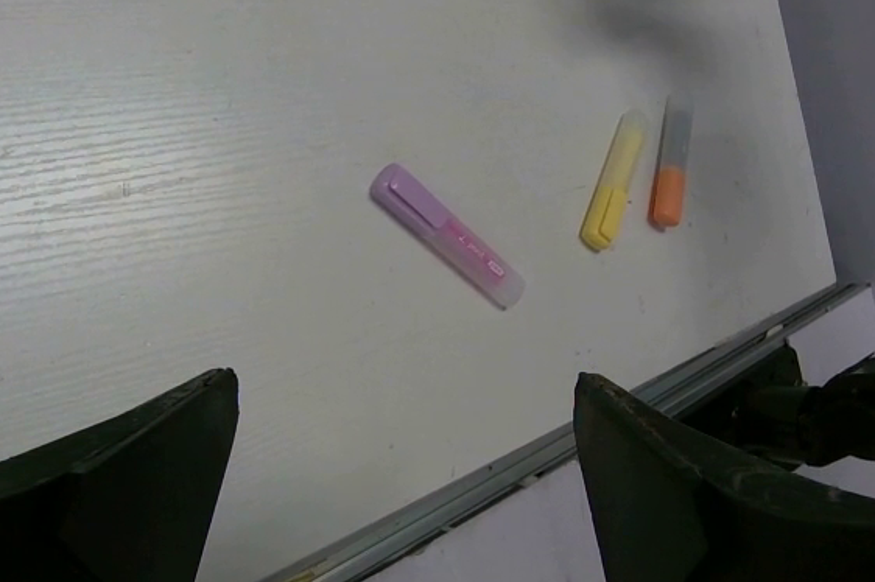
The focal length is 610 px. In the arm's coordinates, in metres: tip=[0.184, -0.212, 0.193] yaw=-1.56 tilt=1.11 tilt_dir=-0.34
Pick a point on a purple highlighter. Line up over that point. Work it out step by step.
Purple highlighter: pixel (399, 193)
Spot straight below the gripper: (209, 387)
Error right in the picture ≈ 0.094 m
Error up in the picture ≈ 0.108 m
Picture right, in the arm's axes = (cos(yaw), sin(yaw)) = (cos(-1.56), sin(-1.56)) = (0.011, -1.000)
Picture up, in the arm's axes = (-sin(yaw), cos(yaw)) = (1.000, 0.011)
Move = error right × picture right + error up × picture up = 0.094 × (0.011, -1.000) + 0.108 × (1.000, 0.011) = (0.109, -0.093) m
Goal = tip + move = (0.184, -0.212) + (0.109, -0.093) = (0.293, -0.305) m
Distance to move = √(0.109² + (-0.093)²) = 0.143 m
Lined up before the move (within 0.02 m)? 0.143 ≥ 0.02, so no
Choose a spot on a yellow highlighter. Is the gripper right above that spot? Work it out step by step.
Yellow highlighter: pixel (600, 229)
Spot straight below the gripper: (209, 387)
Error right in the picture ≈ 0.258 m
Error up in the picture ≈ 0.111 m
Picture right, in the arm's axes = (cos(yaw), sin(yaw)) = (cos(-1.56), sin(-1.56)) = (0.011, -1.000)
Picture up, in the arm's axes = (-sin(yaw), cos(yaw)) = (1.000, 0.011)
Move = error right × picture right + error up × picture up = 0.258 × (0.011, -1.000) + 0.111 × (1.000, 0.011) = (0.114, -0.257) m
Goal = tip + move = (0.184, -0.212) + (0.114, -0.257) = (0.298, -0.469) m
Distance to move = √(0.114² + (-0.257)²) = 0.281 m
Lined up (within 0.02 m)? 0.281 ≥ 0.02, so no
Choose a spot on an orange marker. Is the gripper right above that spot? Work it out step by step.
Orange marker: pixel (670, 182)
Spot straight below the gripper: (209, 387)
Error right in the picture ≈ 0.336 m
Error up in the picture ≈ 0.159 m
Picture right, in the arm's axes = (cos(yaw), sin(yaw)) = (cos(-1.56), sin(-1.56)) = (0.011, -1.000)
Picture up, in the arm's axes = (-sin(yaw), cos(yaw)) = (1.000, 0.011)
Move = error right × picture right + error up × picture up = 0.336 × (0.011, -1.000) + 0.159 × (1.000, 0.011) = (0.163, -0.334) m
Goal = tip + move = (0.184, -0.212) + (0.163, -0.334) = (0.347, -0.546) m
Distance to move = √(0.163² + (-0.334)²) = 0.372 m
Lined up (within 0.02 m)? 0.372 ≥ 0.02, so no
